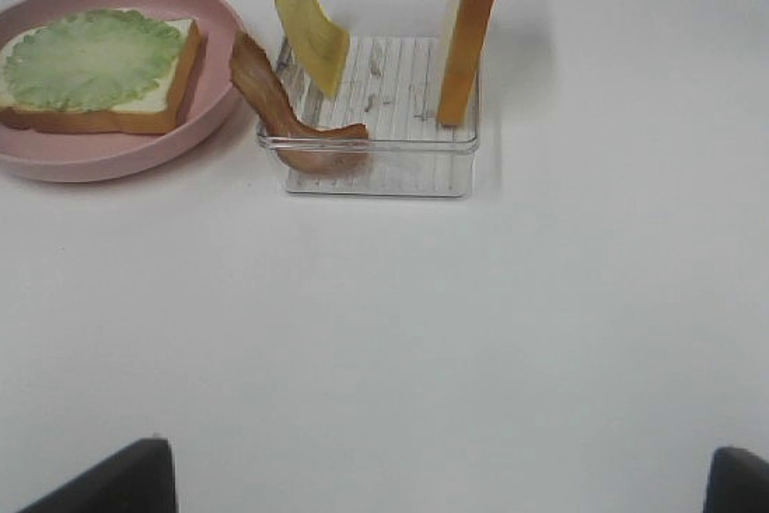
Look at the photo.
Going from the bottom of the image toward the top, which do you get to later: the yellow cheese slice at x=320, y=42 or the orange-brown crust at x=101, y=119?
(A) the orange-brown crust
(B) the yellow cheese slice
(B)
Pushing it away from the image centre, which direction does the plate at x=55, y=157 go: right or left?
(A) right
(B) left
(B)
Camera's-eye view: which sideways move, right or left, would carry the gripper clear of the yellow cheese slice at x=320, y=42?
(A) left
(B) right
(B)
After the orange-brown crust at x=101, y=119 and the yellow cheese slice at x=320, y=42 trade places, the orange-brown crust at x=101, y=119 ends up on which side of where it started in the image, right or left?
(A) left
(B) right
(B)
